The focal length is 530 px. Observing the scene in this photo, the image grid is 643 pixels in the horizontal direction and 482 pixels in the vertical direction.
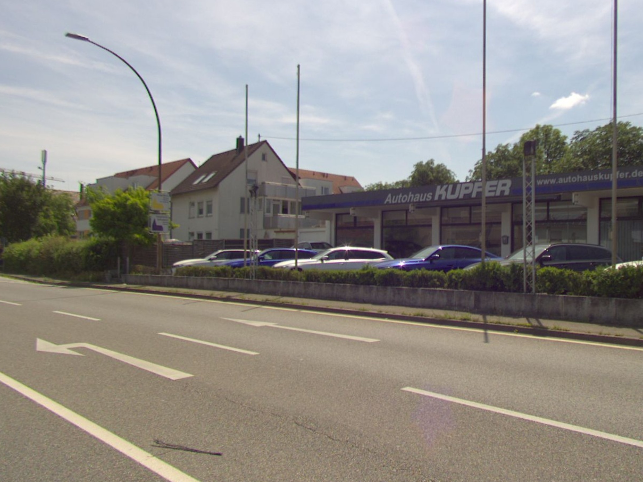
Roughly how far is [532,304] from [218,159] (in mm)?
50240

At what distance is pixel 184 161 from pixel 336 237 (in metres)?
43.5

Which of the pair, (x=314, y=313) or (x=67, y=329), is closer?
(x=67, y=329)

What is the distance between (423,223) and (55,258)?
22.1m

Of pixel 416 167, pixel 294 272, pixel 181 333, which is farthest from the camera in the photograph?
pixel 416 167

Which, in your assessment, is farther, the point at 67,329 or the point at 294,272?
the point at 294,272

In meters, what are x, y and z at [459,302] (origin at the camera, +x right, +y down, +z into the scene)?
(3.04, 1.32, 11.40)

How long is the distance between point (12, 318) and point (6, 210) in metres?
47.1

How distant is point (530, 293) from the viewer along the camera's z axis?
10366 mm

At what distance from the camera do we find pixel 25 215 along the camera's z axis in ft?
180

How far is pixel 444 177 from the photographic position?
55.6 meters

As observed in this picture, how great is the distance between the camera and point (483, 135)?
39.0 ft

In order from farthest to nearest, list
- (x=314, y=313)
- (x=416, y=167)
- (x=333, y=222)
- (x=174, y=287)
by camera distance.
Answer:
(x=416, y=167) → (x=333, y=222) → (x=174, y=287) → (x=314, y=313)

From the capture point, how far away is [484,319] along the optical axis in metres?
9.95

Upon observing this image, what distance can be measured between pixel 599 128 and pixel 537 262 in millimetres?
38779

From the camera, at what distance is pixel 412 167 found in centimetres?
5733

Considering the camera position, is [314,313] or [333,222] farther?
[333,222]

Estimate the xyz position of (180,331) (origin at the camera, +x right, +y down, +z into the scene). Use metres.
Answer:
(-2.58, 1.64, 10.28)

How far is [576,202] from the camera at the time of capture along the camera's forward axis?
1939 centimetres

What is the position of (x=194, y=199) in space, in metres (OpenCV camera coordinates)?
(-11.97, -3.91, 52.70)

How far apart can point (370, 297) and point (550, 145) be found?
57674 millimetres

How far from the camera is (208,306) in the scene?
1538 cm

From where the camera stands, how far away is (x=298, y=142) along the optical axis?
56.6 feet
